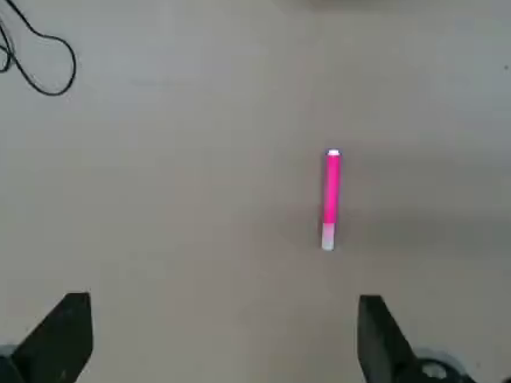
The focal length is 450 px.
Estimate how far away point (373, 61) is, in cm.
58.1
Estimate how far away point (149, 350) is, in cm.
63.2
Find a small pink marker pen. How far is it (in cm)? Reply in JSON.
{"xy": [334, 154], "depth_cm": 58.1}
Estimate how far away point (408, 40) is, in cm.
57.7
